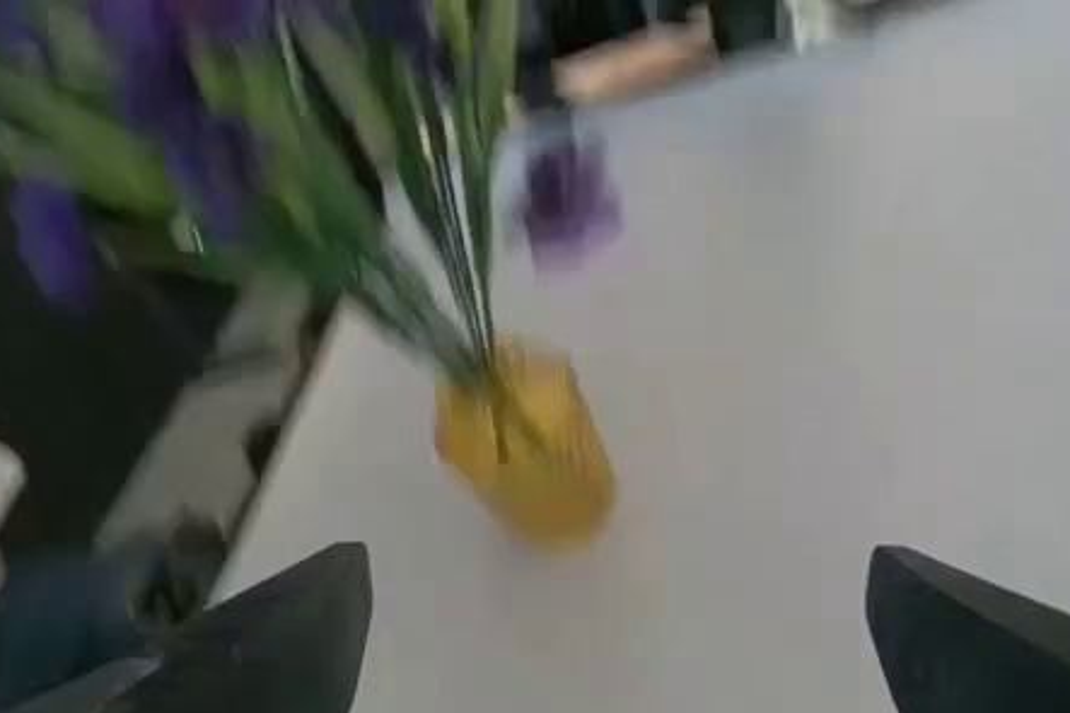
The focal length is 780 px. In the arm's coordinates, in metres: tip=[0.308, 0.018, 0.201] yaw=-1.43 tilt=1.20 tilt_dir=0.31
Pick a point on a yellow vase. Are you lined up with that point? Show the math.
Yellow vase: at (520, 443)
Going straight down, the gripper lands: below the picture
Error right in the picture ≈ -0.085 m
Error up in the picture ≈ 0.183 m
Picture right, in the arm's axes = (cos(yaw), sin(yaw)) = (cos(-1.43), sin(-1.43)) = (0.140, -0.990)
Picture up, in the arm's axes = (-sin(yaw), cos(yaw)) = (0.990, 0.140)
Move = error right * picture right + error up * picture up = -0.085 * (0.140, -0.990) + 0.183 * (0.990, 0.140) = (0.169, 0.110) m
Target = tip + move = (0.308, 0.018) + (0.169, 0.110) = (0.477, 0.128) m
Length of the move = sqrt(0.169^2 + 0.110^2) = 0.202 m
Lined up (within 0.02 m)? 0.202 >= 0.02, so no
